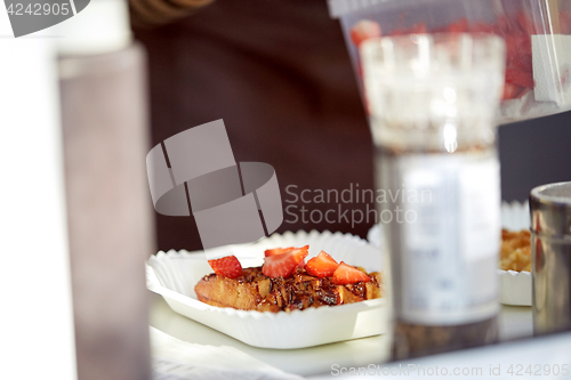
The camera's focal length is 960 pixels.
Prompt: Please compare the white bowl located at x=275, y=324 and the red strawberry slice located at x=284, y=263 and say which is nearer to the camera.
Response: The white bowl, by the look of it.

